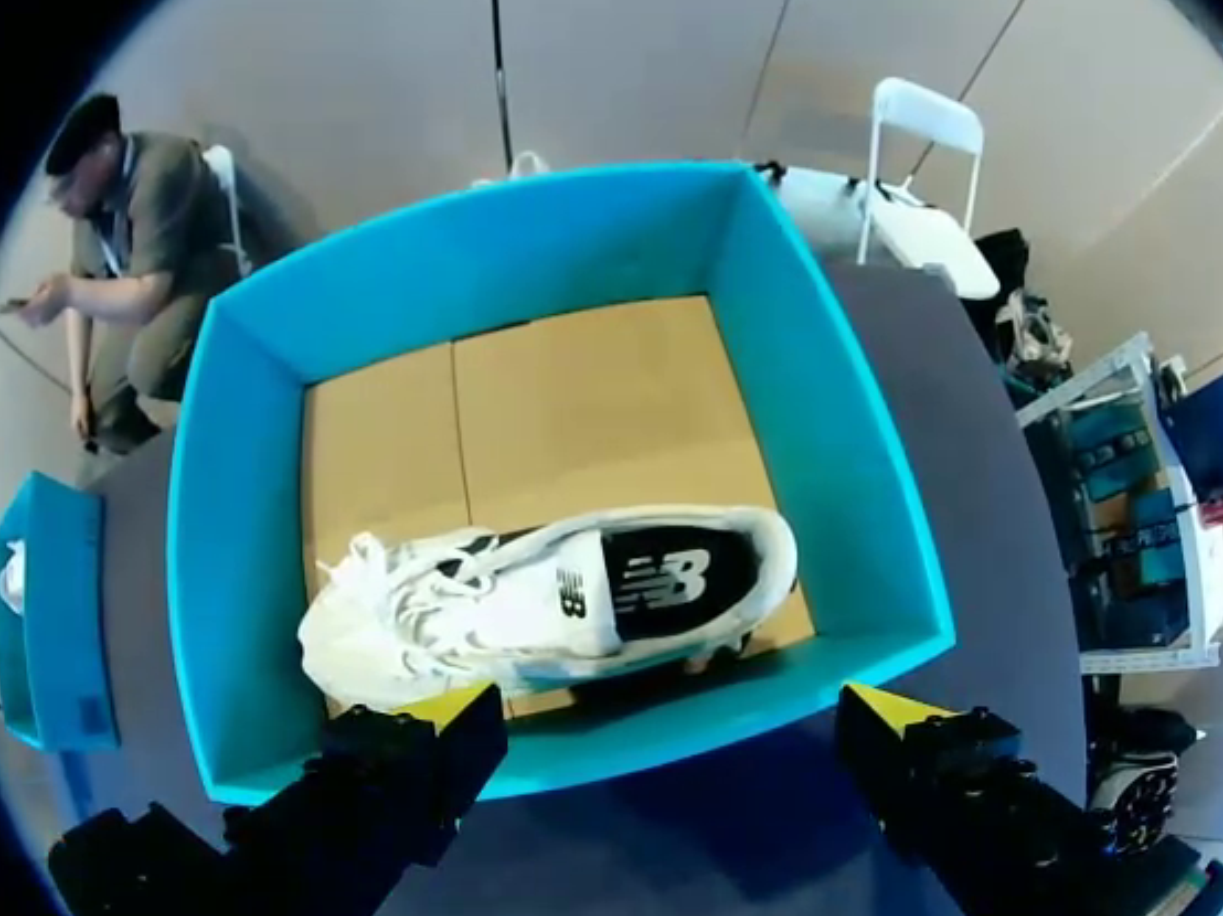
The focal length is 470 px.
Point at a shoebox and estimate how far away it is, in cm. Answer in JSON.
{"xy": [500, 259], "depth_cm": 25.7}
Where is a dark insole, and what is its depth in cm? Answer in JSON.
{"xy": [676, 574], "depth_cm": 25.8}
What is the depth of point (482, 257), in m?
0.249
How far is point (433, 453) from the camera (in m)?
0.298
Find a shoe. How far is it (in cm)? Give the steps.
Pixel: (603, 594)
Edges: (541, 528), (556, 686)
Apparent size = √((556 - 541)² + (686 - 528)²) = 159 px
Actual size ≈ 6.9 cm
Depth = focal length × actual size / apparent size = 470 × 6.9 / 159 = 20.4 cm
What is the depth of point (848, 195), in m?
1.592
